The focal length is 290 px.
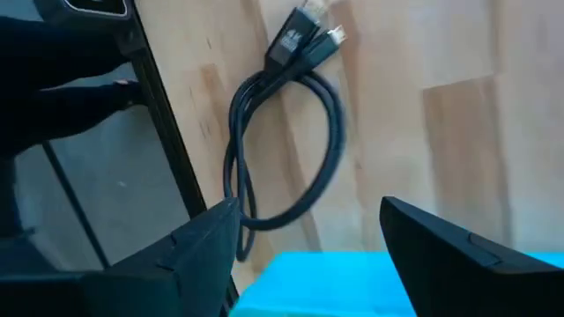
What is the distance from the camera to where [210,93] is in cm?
22.3

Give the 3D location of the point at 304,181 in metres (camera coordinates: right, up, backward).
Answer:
(0.013, -0.018, -0.224)

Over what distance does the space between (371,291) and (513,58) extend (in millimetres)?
162

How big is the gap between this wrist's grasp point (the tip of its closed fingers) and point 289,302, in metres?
0.109

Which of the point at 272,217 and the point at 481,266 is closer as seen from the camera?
the point at 481,266

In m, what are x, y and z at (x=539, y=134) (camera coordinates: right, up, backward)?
(0.150, 0.015, -0.168)

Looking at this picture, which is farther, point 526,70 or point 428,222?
point 526,70

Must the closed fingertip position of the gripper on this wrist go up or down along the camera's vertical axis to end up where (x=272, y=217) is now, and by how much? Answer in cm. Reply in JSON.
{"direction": "down", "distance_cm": 2.7}

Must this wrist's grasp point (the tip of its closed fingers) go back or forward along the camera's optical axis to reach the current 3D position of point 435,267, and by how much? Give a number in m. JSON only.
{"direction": "back", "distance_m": 0.036}

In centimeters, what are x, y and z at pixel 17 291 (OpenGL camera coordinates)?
(-3.3, -1.6, -3.4)

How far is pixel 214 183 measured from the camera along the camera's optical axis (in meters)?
0.250

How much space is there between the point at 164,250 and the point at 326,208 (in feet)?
0.565

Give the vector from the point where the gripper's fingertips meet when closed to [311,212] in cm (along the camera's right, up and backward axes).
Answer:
(0.9, -2.5, -12.2)

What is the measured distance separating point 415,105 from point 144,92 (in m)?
0.212

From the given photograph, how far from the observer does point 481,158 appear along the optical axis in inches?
7.15

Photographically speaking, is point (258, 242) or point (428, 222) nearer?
point (428, 222)

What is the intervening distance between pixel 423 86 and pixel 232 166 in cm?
14.8

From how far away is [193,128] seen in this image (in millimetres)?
238

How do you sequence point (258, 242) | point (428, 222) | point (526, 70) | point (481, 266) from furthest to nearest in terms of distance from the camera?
point (258, 242)
point (526, 70)
point (428, 222)
point (481, 266)

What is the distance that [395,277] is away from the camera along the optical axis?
19.2cm

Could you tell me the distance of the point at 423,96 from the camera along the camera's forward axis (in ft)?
0.590

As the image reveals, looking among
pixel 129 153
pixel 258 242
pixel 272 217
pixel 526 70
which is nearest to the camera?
pixel 526 70

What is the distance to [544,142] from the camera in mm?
169

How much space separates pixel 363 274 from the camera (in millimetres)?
203

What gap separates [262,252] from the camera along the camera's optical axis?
260 mm

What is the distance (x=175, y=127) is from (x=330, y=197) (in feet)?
0.465
